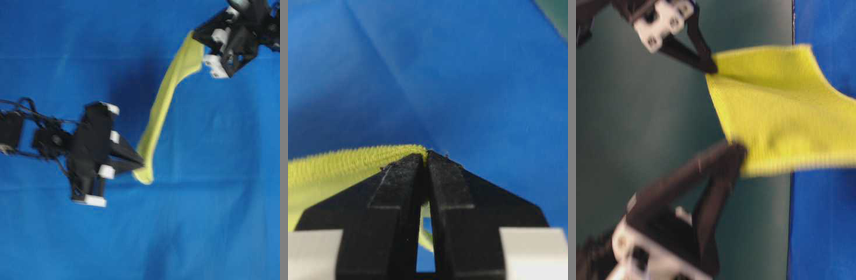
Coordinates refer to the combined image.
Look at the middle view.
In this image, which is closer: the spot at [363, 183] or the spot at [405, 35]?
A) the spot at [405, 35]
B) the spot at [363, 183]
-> B) the spot at [363, 183]
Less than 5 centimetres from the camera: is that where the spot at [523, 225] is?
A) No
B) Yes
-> A) No
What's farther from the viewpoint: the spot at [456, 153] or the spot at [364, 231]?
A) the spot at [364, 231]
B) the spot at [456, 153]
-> B) the spot at [456, 153]
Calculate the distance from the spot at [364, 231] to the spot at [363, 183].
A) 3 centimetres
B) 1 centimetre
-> A) 3 centimetres
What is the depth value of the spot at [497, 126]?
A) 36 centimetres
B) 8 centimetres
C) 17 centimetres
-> A) 36 centimetres
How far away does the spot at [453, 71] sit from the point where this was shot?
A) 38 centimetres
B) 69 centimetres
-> A) 38 centimetres
